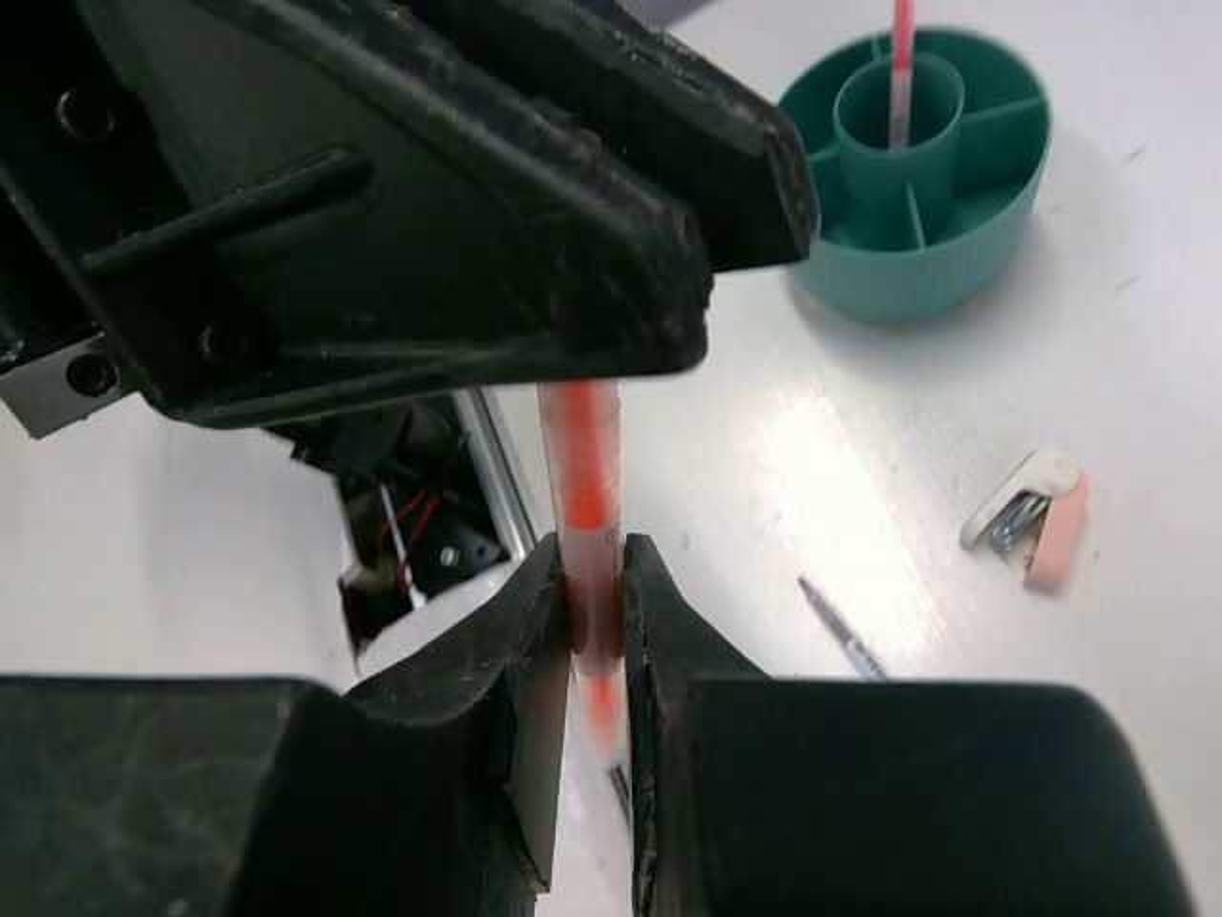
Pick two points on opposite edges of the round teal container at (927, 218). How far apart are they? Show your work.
Real size ≈ 12.8 cm
Edge pixels: (913, 74), (930, 314)
Size in pixels = √((930 - 913)² + (314 - 74)²) = 241 px
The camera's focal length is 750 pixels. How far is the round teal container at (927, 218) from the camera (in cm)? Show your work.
Depth = focal length × real size / size in pixels = 750 × 12.8 / 241 = 39.8 cm
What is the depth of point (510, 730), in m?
0.078
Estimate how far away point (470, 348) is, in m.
0.083
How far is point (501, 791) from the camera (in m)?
0.072
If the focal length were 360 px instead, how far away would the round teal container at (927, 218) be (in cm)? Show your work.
Depth = focal length × real size / size in pixels = 360 × 12.8 / 241 = 19.1 cm
